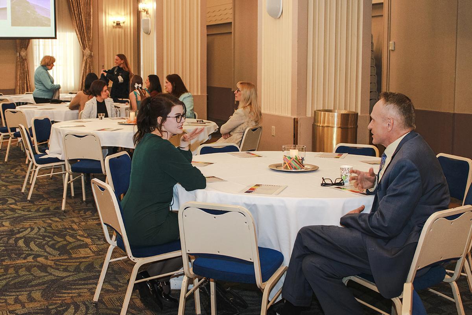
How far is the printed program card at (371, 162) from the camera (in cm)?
307.2
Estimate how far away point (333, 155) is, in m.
3.404
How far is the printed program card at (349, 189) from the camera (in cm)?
238.5
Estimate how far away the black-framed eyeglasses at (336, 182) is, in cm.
245.9
